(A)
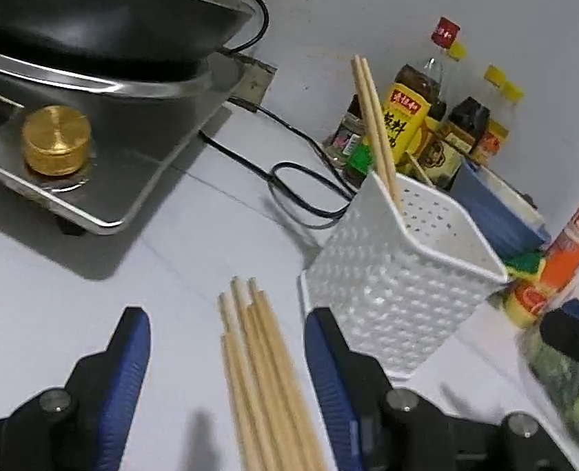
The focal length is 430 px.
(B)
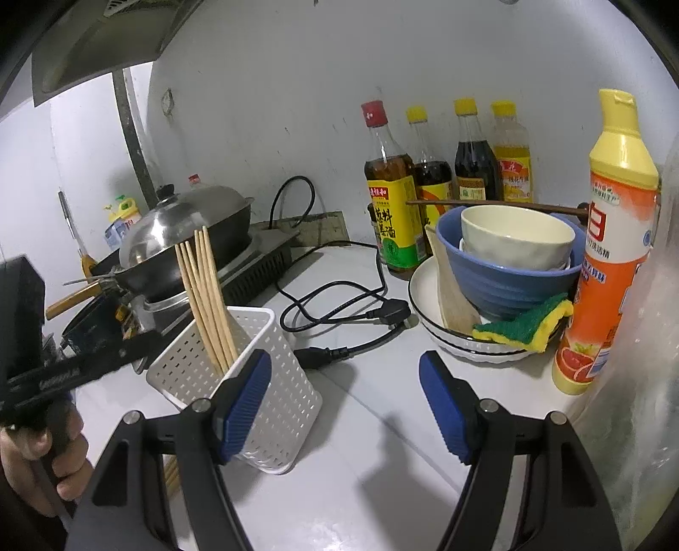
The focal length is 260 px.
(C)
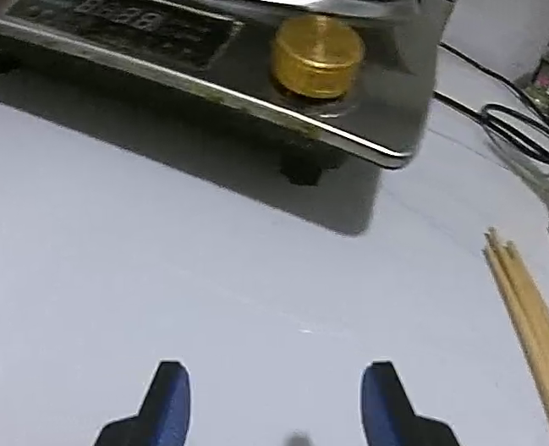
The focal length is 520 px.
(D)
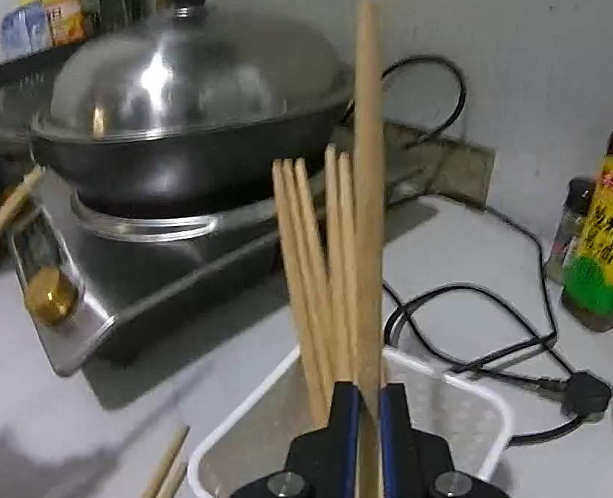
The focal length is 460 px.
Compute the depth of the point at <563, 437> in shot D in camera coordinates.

Approximately 26.2 cm.

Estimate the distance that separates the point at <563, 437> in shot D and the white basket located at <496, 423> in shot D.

Looks like 15.4 cm.

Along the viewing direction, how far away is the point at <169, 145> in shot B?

Close to 74.0 cm.

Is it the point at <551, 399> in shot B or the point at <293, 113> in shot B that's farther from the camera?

Looks like the point at <293, 113> in shot B.

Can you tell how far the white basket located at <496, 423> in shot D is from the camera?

That's 16.4 cm.

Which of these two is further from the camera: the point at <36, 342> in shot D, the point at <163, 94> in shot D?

The point at <36, 342> in shot D, it's more distant.

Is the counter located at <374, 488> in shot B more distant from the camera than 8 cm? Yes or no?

Yes.

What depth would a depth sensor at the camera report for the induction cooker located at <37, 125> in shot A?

Around 19.3 cm.

